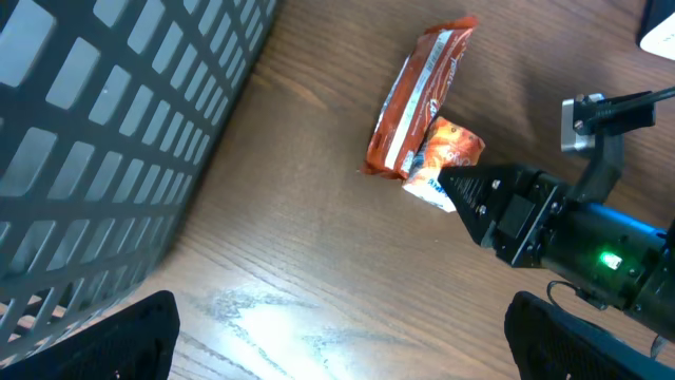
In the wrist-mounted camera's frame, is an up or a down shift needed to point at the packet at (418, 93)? up
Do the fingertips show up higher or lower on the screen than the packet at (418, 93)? lower
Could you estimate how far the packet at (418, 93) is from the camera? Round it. roughly 12 inches
